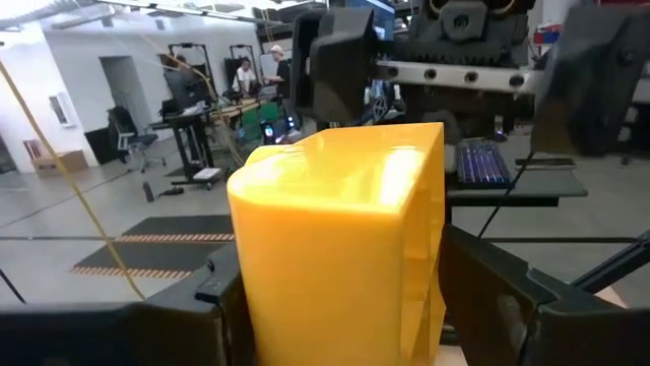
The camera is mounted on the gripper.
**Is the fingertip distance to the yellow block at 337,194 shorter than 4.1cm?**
no

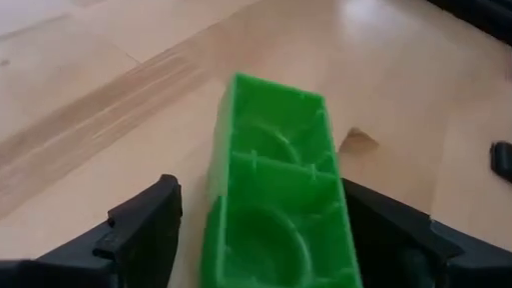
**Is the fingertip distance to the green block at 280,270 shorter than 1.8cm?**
no

